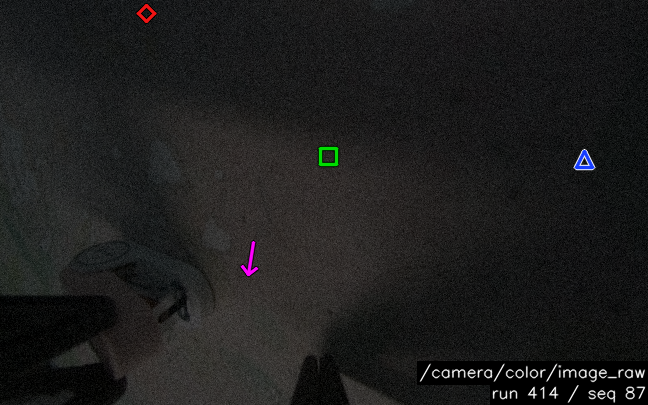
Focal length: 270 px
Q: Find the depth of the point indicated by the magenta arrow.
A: About 10.5 centimeters from the camera.
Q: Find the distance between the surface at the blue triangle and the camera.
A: The camera is 5.5 centimeters from the surface at the blue triangle.
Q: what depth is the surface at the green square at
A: I'd estimate 7.8 centimeters.
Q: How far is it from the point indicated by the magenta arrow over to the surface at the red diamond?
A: It's about 9.2 centimeters.
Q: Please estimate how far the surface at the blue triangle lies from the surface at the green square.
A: Somewhere around 5.4 centimeters.
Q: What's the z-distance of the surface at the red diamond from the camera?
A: Approximately 9.3 centimeters.
